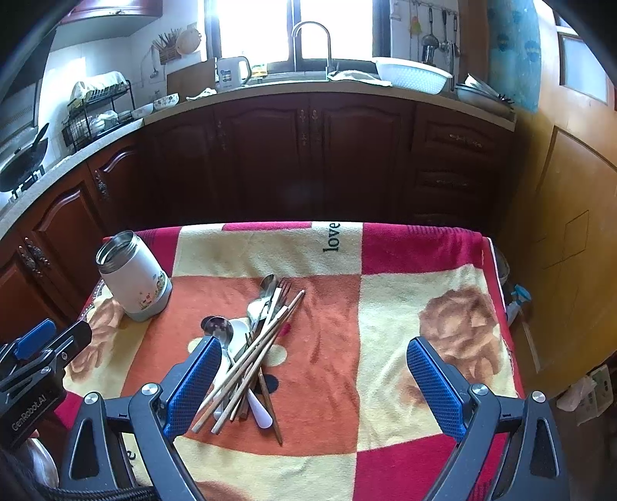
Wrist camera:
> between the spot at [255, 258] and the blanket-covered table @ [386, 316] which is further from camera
The spot at [255, 258]
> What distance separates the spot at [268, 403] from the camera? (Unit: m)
0.245 meters
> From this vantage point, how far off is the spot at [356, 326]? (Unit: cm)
32.0 centimeters
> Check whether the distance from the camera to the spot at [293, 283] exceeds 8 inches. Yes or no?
Yes
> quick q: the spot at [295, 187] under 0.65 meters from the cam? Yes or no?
No
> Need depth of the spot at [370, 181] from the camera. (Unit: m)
0.952 meters
